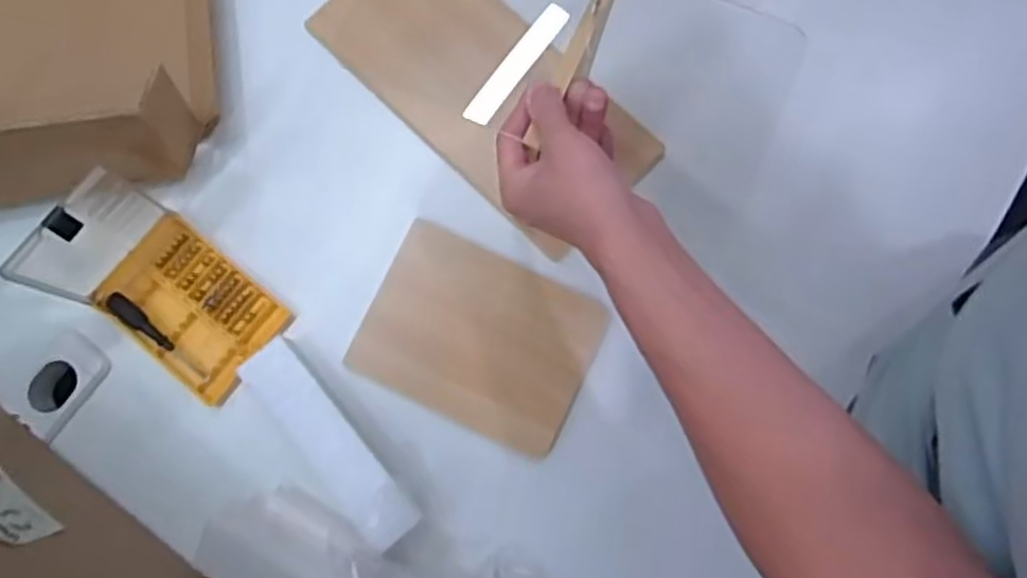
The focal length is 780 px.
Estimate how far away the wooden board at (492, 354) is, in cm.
72.8
